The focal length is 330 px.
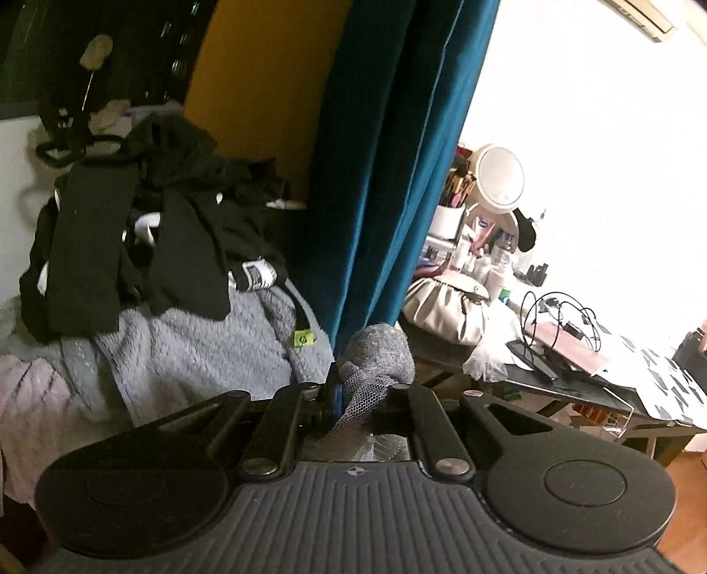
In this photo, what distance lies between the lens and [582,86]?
2.626ft

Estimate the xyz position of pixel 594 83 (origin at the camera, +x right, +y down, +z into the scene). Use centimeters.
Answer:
(87.7, -75.8, 77.9)

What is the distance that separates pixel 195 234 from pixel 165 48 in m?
1.749

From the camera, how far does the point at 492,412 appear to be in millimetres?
83

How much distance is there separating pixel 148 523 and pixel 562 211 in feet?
4.287

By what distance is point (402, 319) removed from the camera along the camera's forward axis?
2.247 feet

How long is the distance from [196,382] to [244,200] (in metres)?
0.222

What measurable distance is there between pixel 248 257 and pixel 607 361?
0.916 meters

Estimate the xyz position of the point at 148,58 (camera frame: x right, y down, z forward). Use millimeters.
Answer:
(-1077, -1212, 1138)

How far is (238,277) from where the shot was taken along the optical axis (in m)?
0.354

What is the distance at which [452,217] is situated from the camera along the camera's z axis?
33.32 inches

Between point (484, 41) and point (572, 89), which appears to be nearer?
point (484, 41)

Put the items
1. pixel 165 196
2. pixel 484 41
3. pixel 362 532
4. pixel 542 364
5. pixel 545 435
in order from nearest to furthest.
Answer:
pixel 362 532, pixel 545 435, pixel 165 196, pixel 484 41, pixel 542 364

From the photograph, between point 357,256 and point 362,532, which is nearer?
point 362,532

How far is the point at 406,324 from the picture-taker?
675 mm

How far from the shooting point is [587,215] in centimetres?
99.4

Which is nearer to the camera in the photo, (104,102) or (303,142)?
(303,142)

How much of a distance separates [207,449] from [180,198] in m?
0.319

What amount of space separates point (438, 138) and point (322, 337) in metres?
0.296

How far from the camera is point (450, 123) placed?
392 mm

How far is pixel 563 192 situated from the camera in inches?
38.89

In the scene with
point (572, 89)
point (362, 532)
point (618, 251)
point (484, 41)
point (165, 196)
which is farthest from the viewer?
point (618, 251)

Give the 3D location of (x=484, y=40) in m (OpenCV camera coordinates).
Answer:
(0.195, -0.375, 0.360)
